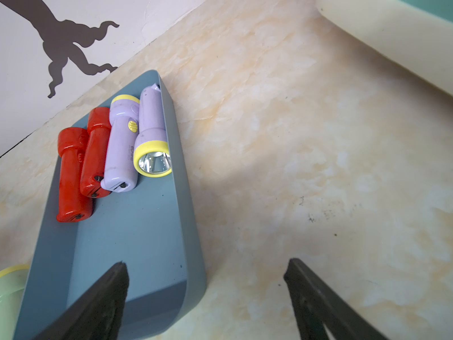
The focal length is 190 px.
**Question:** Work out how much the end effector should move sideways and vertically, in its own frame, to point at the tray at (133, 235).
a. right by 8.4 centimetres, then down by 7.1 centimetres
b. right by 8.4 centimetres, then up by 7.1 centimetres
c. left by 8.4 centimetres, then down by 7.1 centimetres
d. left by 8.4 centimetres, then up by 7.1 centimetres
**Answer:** c

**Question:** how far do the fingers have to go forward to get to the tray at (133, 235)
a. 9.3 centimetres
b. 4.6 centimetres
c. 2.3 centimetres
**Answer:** a

